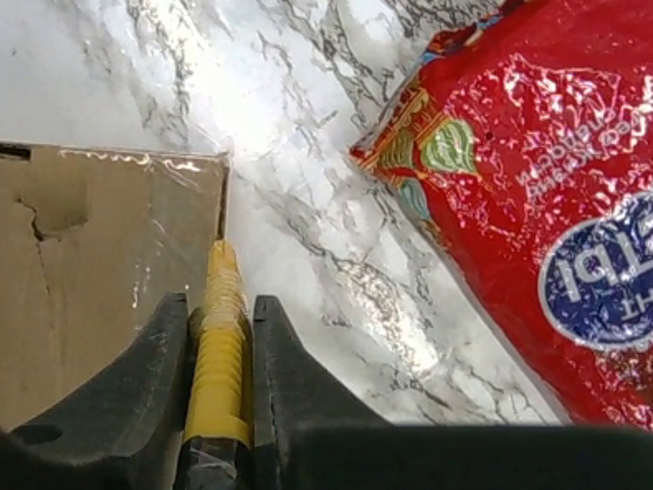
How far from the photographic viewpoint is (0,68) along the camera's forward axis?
0.247 meters

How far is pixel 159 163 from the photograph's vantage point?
0.201 metres

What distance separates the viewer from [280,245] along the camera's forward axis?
10.58 inches

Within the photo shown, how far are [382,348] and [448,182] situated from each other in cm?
7.8

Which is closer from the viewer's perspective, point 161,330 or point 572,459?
point 572,459

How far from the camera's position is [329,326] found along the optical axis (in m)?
0.275

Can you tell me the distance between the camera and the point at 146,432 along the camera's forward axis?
7.6 centimetres

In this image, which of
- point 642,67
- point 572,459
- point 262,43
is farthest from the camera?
point 262,43

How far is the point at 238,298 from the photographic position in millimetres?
144

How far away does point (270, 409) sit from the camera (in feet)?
0.277

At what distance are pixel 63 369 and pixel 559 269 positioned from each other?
0.579 ft

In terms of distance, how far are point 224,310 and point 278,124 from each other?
0.144 metres

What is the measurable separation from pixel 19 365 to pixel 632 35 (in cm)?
23.7

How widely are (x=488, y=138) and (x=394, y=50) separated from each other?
0.188 ft

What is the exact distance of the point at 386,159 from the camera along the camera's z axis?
0.251 meters

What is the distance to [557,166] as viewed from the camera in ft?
0.785

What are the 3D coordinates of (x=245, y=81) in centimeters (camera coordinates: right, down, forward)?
(-3.3, -6.6, 26.0)

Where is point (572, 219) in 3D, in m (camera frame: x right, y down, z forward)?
(0.087, -0.009, 0.241)

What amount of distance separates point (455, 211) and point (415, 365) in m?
0.073

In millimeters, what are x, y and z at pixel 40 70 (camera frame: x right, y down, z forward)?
(-115, -71, 249)

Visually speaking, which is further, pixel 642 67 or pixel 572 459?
pixel 642 67

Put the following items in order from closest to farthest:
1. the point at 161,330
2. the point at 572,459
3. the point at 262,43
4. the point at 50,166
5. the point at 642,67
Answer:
the point at 572,459 → the point at 161,330 → the point at 50,166 → the point at 642,67 → the point at 262,43
